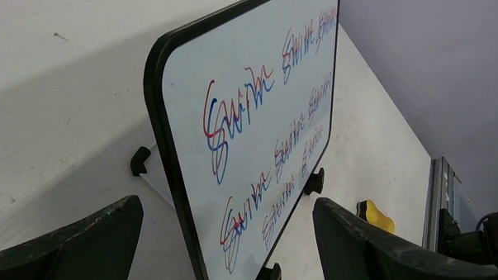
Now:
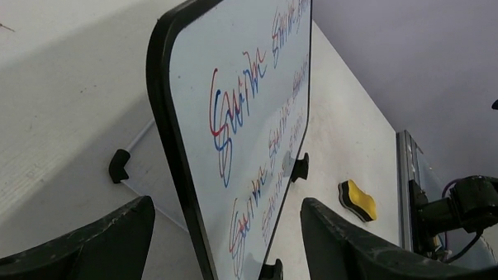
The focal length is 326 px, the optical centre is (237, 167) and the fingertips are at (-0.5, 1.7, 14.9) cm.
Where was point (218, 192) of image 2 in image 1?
[209, 187]
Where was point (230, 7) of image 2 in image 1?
[231, 29]
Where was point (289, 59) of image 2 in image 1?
[305, 76]
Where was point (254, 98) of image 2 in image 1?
[257, 109]
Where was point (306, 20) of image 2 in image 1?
[330, 41]
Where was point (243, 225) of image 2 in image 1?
[238, 223]
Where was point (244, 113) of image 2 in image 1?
[244, 121]
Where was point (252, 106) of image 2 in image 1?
[254, 116]
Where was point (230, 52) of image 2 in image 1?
[229, 67]
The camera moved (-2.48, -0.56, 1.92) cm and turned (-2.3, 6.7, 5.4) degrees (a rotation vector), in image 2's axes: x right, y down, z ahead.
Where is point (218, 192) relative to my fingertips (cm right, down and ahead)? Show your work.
Match in image 1: (209, 187)
Lens distortion: small
With the camera's turn undone = (209, 187) rotated by (2.3, -6.7, -5.4) degrees = (172, 179)
Parallax in x = 172 - 218 = -46 px
Pixels from centre = 172 - 237 = -65 px
Depth = (focal length · move right - pixels from centre · move ahead) / parallax = (326 · (-2.48) - (-65) · 1.92) / (-46) = (-808.48 - (-124.8)) / (-46) = -683.68 / (-46) = 14.9 cm
Right of the camera = (x - centre x) · depth / focal length = (218 - 237) · 14.9 / 326 = -0.9 cm
Down from the camera = (y - centre y) · depth / focal length = (192 - 167) · 14.9 / 326 = 1.1 cm
From the fingertips = (right, down, depth) - fingertips = (-0.9, 1.1, 14.9) - (-0.5, 1.7, 14.9) = (-0.4, -0.6, 0.0) cm
Would the fingertips close on that exact spot? yes
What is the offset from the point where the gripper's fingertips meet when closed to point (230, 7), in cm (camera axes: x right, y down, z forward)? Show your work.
Match in image 1: (231, 29)
Lens distortion: small
With the camera's turn undone = (231, 29) rotated by (2.3, -6.7, -5.4) degrees = (178, 15)
Parallax in x = 178 - 230 = -52 px
Pixels from centre = 178 - 237 = -59 px
Depth = (focal length · move right - pixels from centre · move ahead) / parallax = (326 · (-2.48) - (-59) · 1.92) / (-52) = (-808.48 - (-113.28)) / (-52) = -695.2 / (-52) = 13.4 cm
Right of the camera = (x - centre x) · depth / focal length = (230 - 237) · 13.4 / 326 = -0.3 cm
Down from the camera = (y - centre y) · depth / focal length = (7 - 167) · 13.4 / 326 = -6.6 cm
From the fingertips = (right, down, depth) - fingertips = (-0.3, -6.6, 13.4) - (-0.5, 1.7, 14.9) = (0.2, -8.3, -1.5) cm
Would the fingertips close on that exact spot? no
